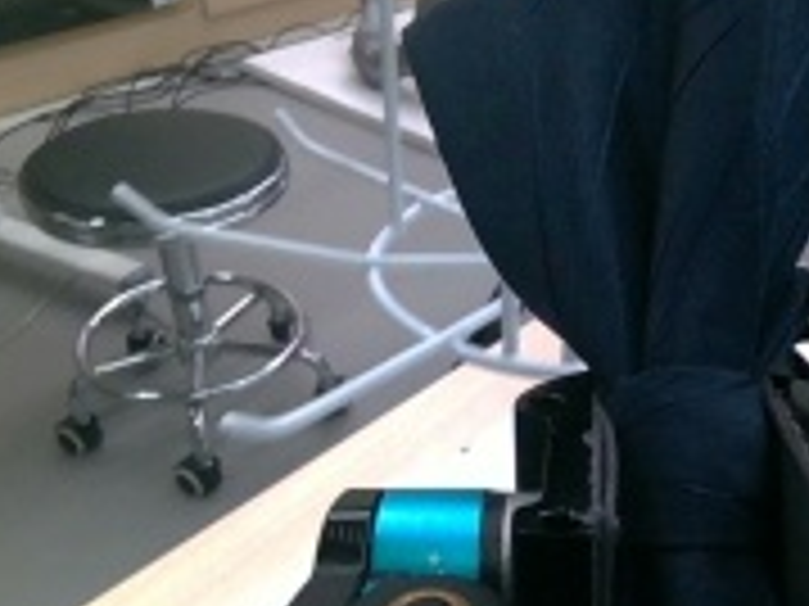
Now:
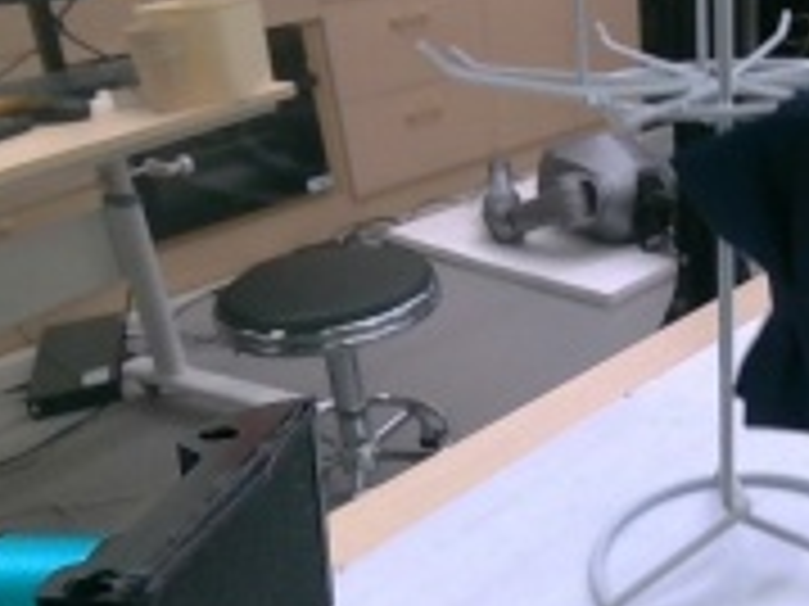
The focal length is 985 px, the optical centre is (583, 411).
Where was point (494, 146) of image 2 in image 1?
out of view
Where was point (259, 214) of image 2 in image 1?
[92, 30]
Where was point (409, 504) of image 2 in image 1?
[196, 590]
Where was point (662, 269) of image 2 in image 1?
hidden
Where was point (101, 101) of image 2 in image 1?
out of view
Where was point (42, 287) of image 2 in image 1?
out of view
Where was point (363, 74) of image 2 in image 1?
out of view
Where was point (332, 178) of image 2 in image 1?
out of view
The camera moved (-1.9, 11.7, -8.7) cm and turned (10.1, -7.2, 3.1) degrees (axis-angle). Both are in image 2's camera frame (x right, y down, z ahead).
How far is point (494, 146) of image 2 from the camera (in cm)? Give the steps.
Same point in image 1: out of view, so can't triangulate
Depth ≈ 321.8 cm
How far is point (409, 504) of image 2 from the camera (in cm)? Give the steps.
Same point in image 1: (196, 590)
Lens distortion: small
Without the rotation = (196, 590) rotated by (-10.1, 7.2, -3.1) degrees = (333, 784)
Shift in y = 784 - 504 = 280 px
Pixels from centre = 784 - 411 = 373 px
Depth = (focal length × move down - pixels from centre × move ahead) / shift = (985 × 11.7 - 373 × (-8.7)) / 280 = (11524.5 - (-3245.1)) / 280 = 14769.6 / 280 = 52.7 cm
